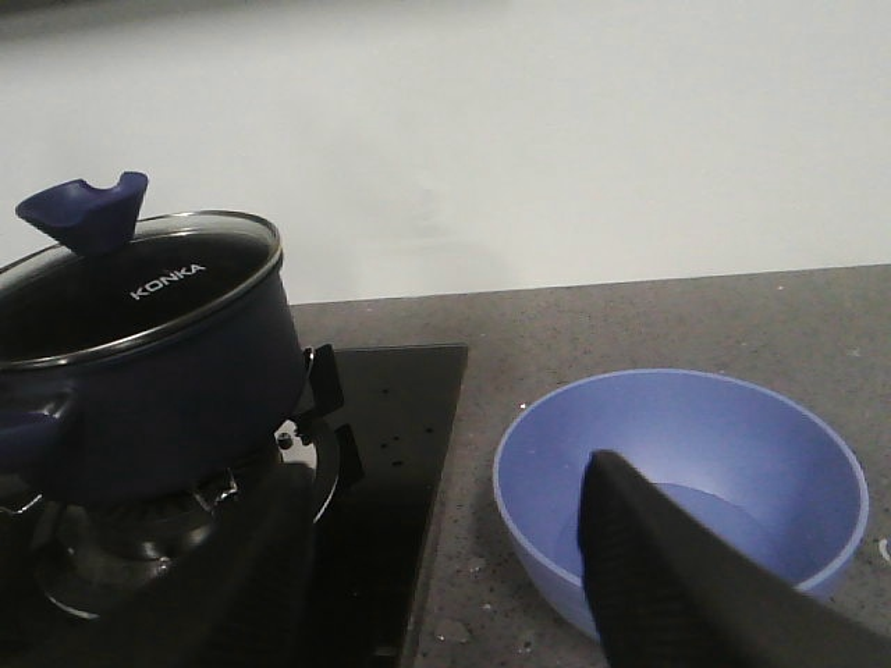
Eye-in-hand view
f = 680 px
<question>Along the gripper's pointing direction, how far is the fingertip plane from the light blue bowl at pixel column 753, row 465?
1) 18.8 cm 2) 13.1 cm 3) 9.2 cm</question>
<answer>1</answer>
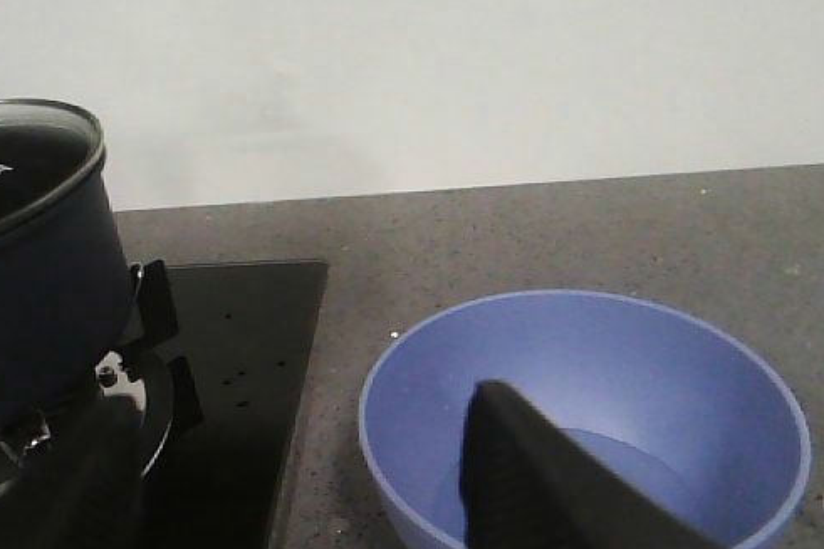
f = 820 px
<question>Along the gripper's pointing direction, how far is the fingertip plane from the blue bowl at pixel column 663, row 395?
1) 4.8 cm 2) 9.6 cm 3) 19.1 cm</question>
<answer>3</answer>
